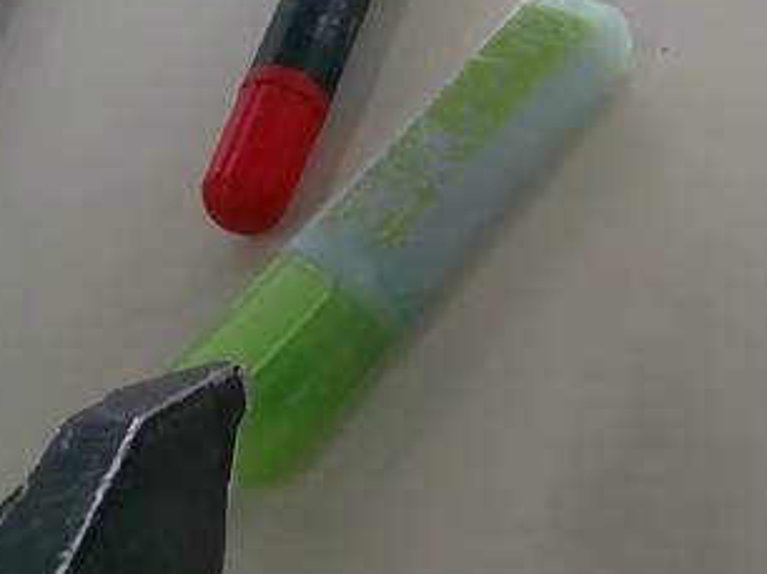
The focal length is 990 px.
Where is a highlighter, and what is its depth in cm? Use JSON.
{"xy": [312, 327], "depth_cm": 15.6}
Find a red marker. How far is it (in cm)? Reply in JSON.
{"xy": [294, 73], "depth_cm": 18.7}
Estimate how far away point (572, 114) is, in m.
0.175
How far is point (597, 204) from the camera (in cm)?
17.7
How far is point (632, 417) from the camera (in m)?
0.151
